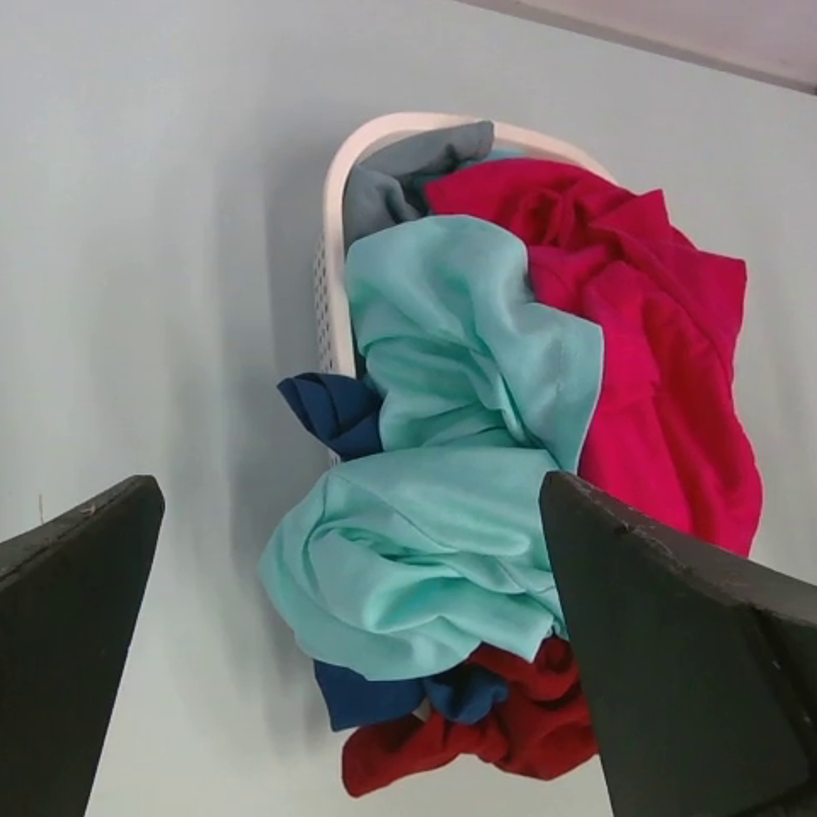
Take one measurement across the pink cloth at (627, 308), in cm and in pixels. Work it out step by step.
Actual size ~ 24.6 cm
Edge pixels: (546, 162), (753, 534)
Apparent size = sqrt((753 - 546)**2 + (534 - 162)**2) = 426 px
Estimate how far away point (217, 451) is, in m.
0.39
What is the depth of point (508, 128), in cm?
41.8
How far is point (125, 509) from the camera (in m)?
0.13
